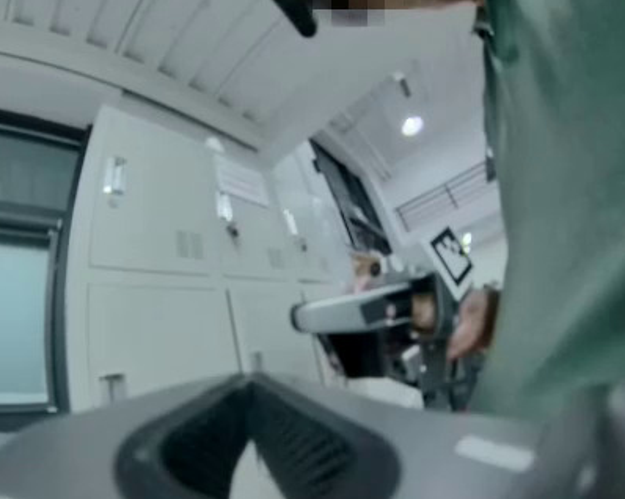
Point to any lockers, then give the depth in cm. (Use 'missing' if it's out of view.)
x=167, y=250, 42 cm
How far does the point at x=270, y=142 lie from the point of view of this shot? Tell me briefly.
The point at x=270, y=142 has a depth from the camera of 176 cm.
